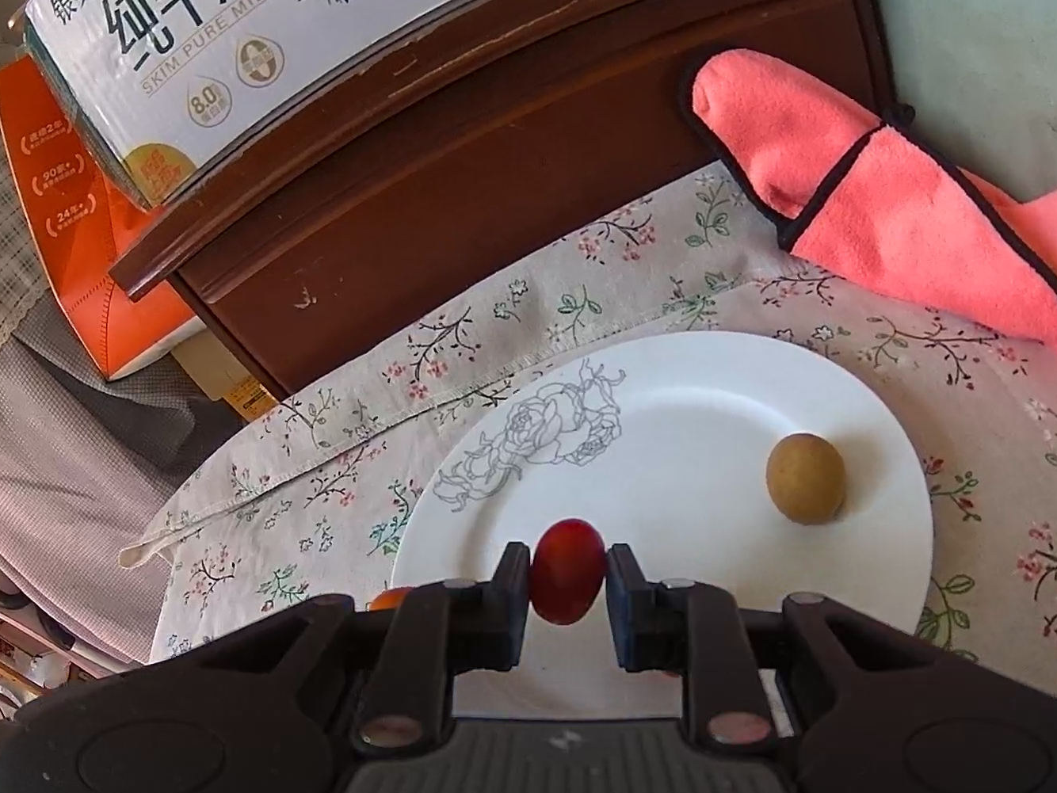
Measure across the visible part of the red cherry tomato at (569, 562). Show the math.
Actual span ≈ 2.6 cm
Endpoints: (554, 624), (580, 520)
Span in the image = √((580 − 554)² + (624 − 520)²) = 107 px
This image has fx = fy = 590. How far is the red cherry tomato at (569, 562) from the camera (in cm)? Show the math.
Depth = focal length × actual span ÷ span in the image = 590 × 2.6 ÷ 107 = 14.3 cm
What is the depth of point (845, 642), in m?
0.076
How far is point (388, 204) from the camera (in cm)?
29.4
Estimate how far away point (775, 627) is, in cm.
8.6
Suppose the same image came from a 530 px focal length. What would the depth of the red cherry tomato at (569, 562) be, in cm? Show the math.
Depth = focal length × actual span ÷ span in the image = 530 × 2.6 ÷ 107 = 12.9 cm
